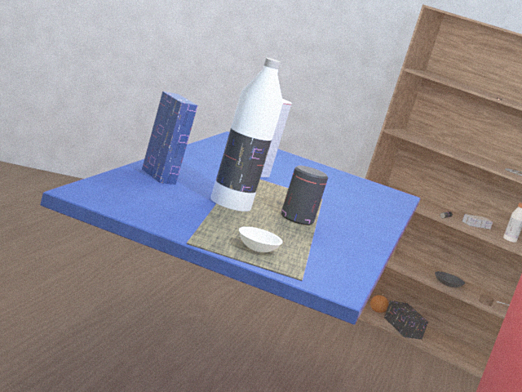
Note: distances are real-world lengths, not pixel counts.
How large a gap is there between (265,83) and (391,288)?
1990mm

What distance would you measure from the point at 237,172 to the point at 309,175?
15.1 cm

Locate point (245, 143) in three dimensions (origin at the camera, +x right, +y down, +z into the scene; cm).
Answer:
(-3.0, -10.6, 181.1)

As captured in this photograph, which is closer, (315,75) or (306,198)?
(306,198)

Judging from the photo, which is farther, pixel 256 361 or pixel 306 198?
pixel 256 361

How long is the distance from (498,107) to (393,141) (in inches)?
16.23

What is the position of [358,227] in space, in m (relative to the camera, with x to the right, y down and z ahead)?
(0.218, 0.070, 2.015)

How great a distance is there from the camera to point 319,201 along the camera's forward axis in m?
1.888

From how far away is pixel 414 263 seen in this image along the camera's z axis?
3.502 m

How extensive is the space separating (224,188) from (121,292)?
4.236ft

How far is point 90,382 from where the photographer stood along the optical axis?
7.819 ft

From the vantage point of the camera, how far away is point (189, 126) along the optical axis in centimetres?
187.7

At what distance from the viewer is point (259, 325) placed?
10.166ft

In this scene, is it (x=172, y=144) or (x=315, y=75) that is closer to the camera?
(x=172, y=144)

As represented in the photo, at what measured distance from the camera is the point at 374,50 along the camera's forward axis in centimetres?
431.4

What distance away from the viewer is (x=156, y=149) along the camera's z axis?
6.263 ft

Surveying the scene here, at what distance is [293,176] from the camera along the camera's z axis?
188.4 centimetres

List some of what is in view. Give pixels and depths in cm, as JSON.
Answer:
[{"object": "can", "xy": [304, 195], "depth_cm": 186.7}, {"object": "bowl", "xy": [259, 239], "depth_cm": 166.6}]
